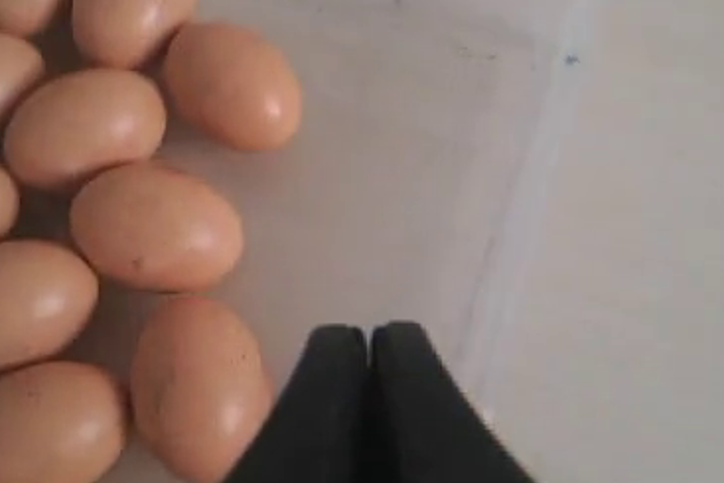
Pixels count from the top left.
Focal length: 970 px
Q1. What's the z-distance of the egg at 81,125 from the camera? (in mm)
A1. 334

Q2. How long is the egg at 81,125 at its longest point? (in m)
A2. 0.057

